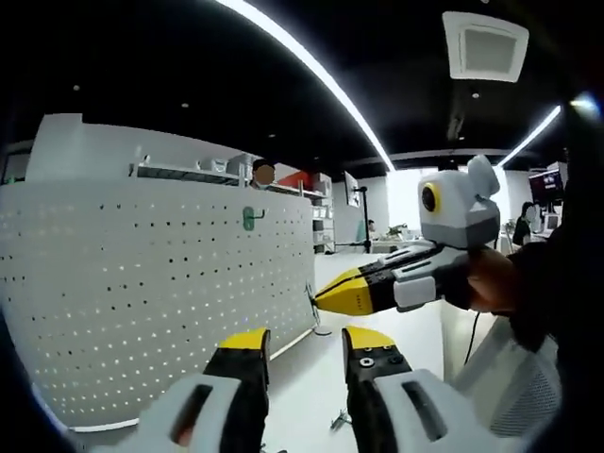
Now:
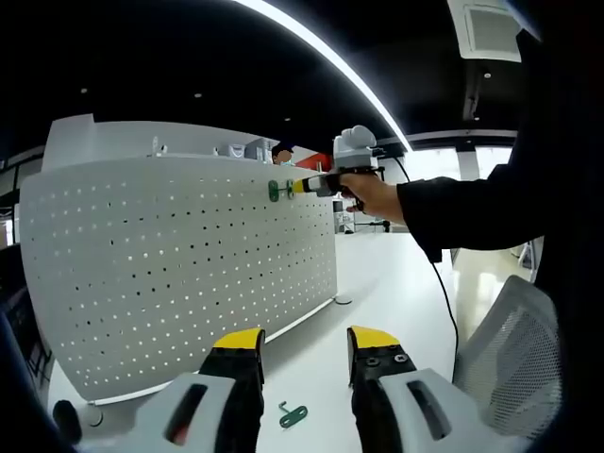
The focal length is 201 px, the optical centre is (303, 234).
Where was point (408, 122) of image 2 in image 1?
[392, 141]
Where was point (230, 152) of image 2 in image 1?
[212, 166]
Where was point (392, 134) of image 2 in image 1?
[375, 153]
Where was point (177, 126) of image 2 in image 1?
[162, 136]
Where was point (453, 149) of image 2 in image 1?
[435, 168]
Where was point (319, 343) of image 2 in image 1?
[298, 378]
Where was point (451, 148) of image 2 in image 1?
[434, 168]
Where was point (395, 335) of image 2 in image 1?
hidden
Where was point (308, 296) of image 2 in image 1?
[286, 328]
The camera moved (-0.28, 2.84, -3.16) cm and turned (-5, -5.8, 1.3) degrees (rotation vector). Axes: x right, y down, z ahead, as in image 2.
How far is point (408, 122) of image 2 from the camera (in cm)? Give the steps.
Match in image 1: (392, 141)
Lens distortion: too large to triangulate
Depth: about 348.4 cm
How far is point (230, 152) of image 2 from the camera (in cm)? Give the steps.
Match in image 1: (212, 166)
Lens distortion: too large to triangulate
Depth: about 249.6 cm
